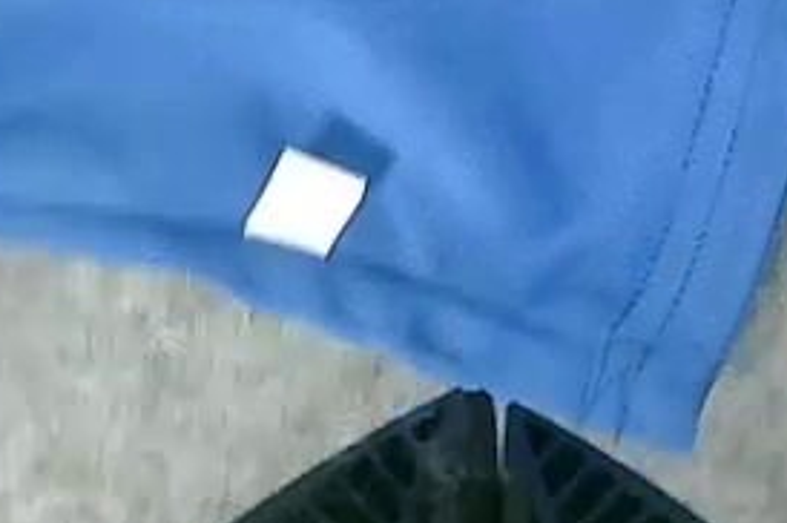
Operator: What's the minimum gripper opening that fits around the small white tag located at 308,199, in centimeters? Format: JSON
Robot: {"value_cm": 1.5}
